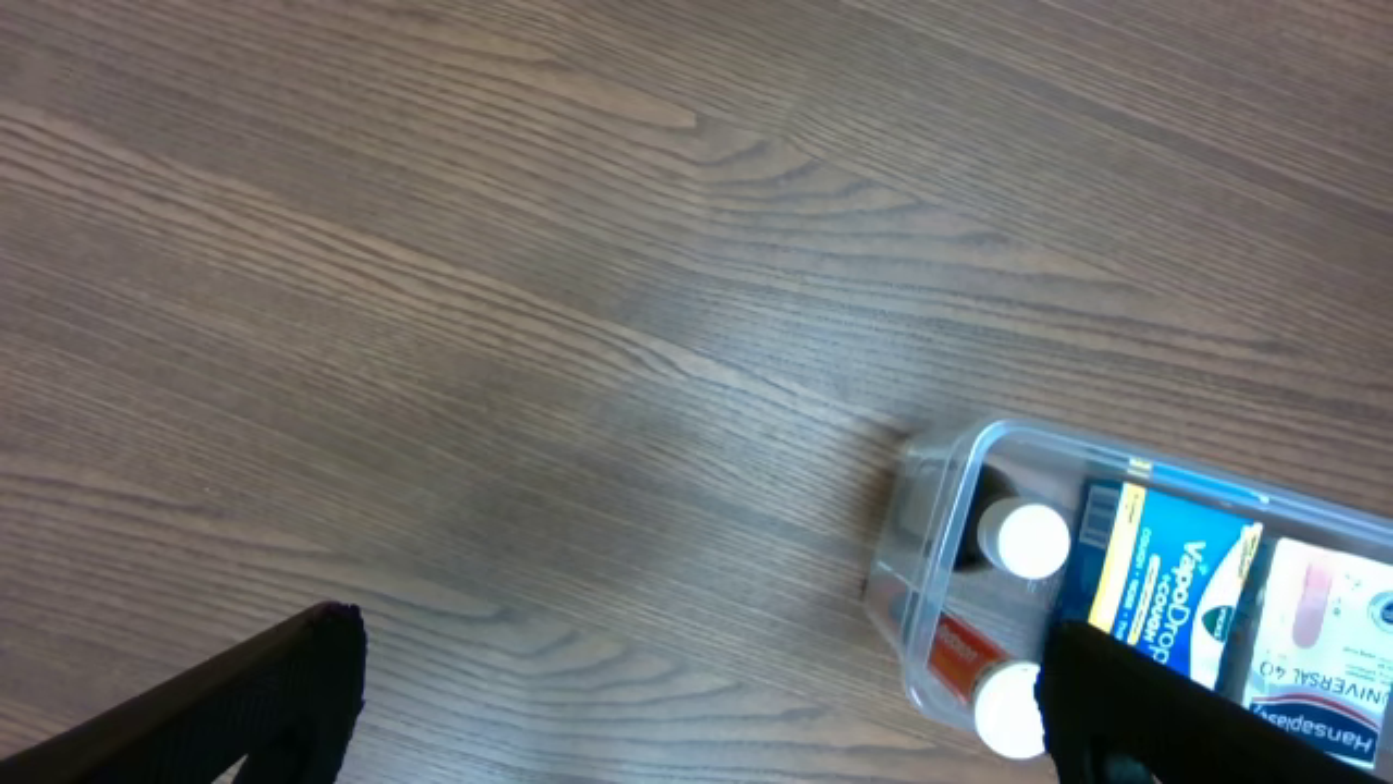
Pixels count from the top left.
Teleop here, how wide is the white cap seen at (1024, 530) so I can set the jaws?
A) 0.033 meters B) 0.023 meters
A)
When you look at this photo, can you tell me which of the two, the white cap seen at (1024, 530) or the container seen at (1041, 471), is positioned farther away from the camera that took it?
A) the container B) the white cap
A)
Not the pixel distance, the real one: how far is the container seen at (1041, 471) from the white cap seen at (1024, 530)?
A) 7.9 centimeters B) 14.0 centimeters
B)
